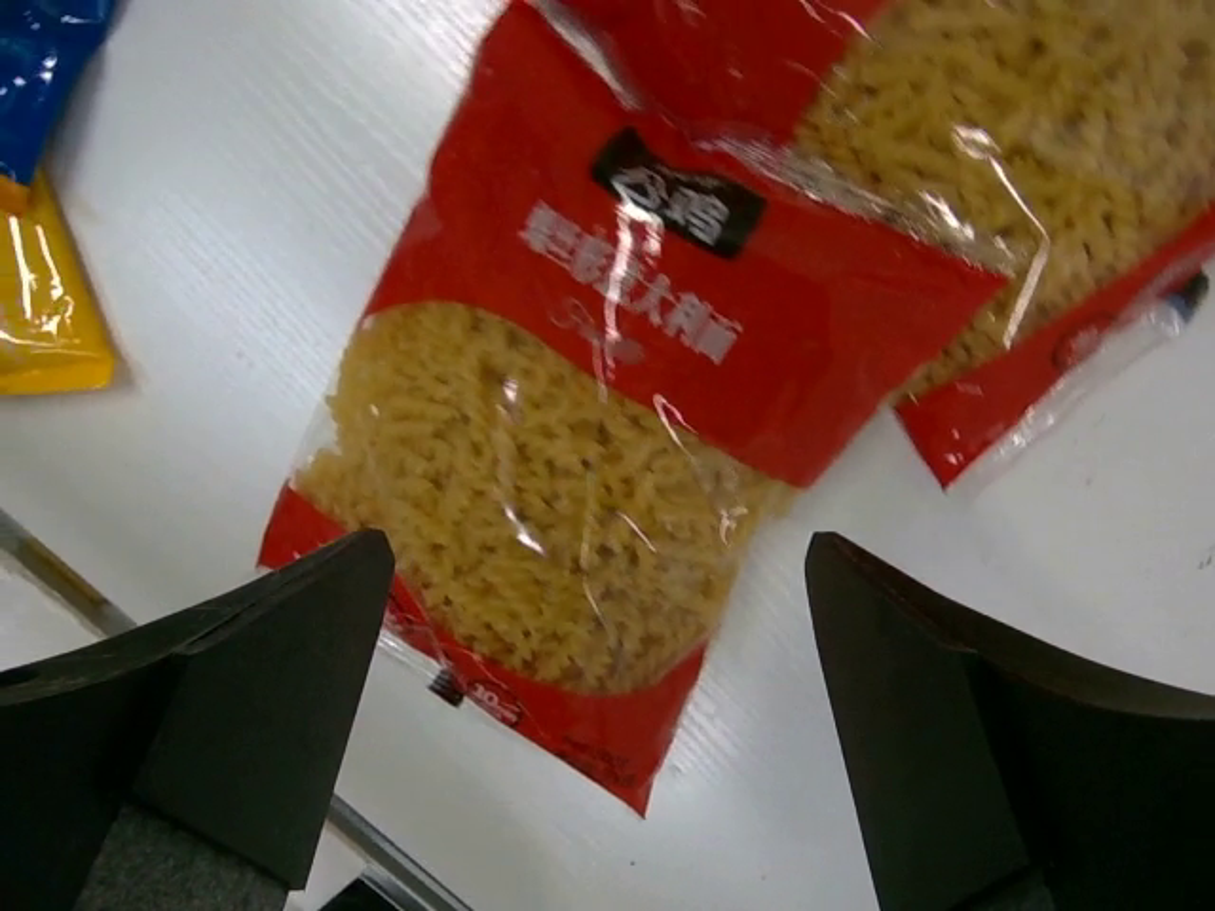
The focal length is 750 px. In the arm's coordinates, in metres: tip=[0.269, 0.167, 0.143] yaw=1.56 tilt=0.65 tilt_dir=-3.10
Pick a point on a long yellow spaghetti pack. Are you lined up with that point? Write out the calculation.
Long yellow spaghetti pack: at (57, 350)
Going straight down, the gripper lands at: (618, 453)
Offset right in the picture: about -0.206 m
Offset up in the picture: about 0.028 m
Picture right, in the arm's axes = (cos(yaw), sin(yaw)) = (cos(1.56), sin(1.56)) = (0.011, 1.000)
Picture up, in the arm's axes = (-sin(yaw), cos(yaw)) = (-1.000, 0.011)
Move = offset right * picture right + offset up * picture up = -0.206 * (0.011, 1.000) + 0.028 * (-1.000, 0.011) = (-0.030, -0.206) m
Goal = tip + move = (0.269, 0.167) + (-0.030, -0.206) = (0.239, -0.039) m
Length of the move = sqrt((-0.030)^2 + (-0.206)^2) = 0.208 m
Lined up (within 0.02 m)? 0.208 >= 0.02, so no
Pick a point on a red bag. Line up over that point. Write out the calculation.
Red bag: at (621, 340)
Going straight down, the gripper lands at: (618, 453)
Offset right in the picture: about 0.002 m
Offset up in the picture: about 0.035 m
Picture right, in the arm's axes = (cos(yaw), sin(yaw)) = (cos(1.56), sin(1.56)) = (0.011, 1.000)
Picture up, in the arm's axes = (-sin(yaw), cos(yaw)) = (-1.000, 0.011)
Move = offset right * picture right + offset up * picture up = 0.002 * (0.011, 1.000) + 0.035 * (-1.000, 0.011) = (-0.035, 0.002) m
Goal = tip + move = (0.269, 0.167) + (-0.035, 0.002) = (0.234, 0.169) m
Length of the move = sqrt((-0.035)^2 + 0.002^2) = 0.035 m
Already lined up (within 0.02 m)? 0.035 >= 0.02, so no
